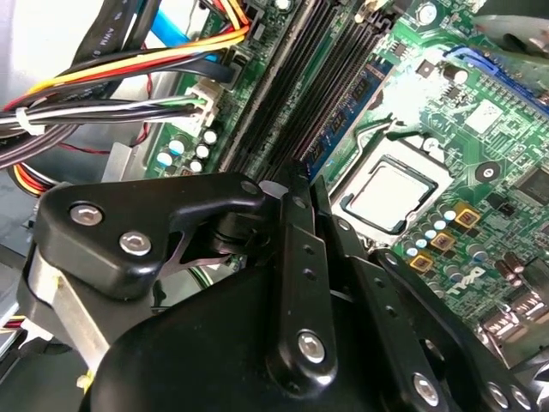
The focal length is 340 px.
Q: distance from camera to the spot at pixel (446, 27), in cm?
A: 14.1 cm.
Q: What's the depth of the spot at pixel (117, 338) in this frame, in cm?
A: 6.5 cm.
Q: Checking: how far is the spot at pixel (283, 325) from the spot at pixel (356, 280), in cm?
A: 3.5 cm.
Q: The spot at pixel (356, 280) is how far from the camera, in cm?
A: 9.5 cm.
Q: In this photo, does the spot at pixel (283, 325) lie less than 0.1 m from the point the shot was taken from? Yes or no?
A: Yes.
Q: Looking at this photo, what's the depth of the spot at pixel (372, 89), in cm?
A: 14.3 cm.
